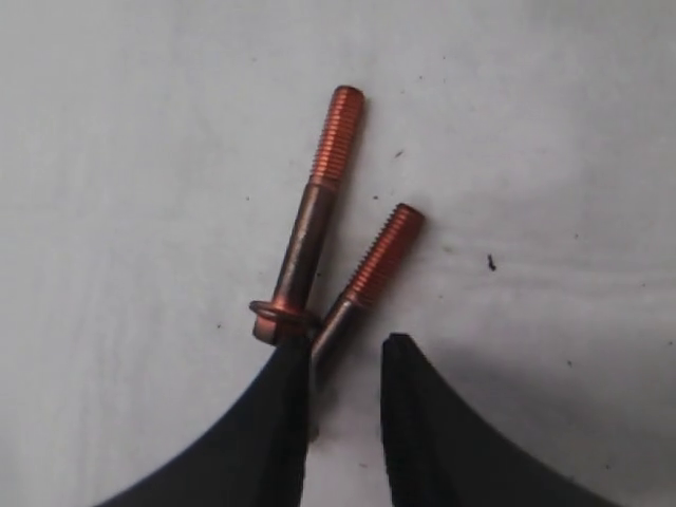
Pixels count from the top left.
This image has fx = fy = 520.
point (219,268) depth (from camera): 15.7 centimeters
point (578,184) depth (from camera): 12.8 centimeters
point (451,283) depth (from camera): 13.5 centimeters
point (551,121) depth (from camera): 13.1 centimeters
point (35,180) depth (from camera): 18.4 centimeters
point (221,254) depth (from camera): 15.8 centimeters
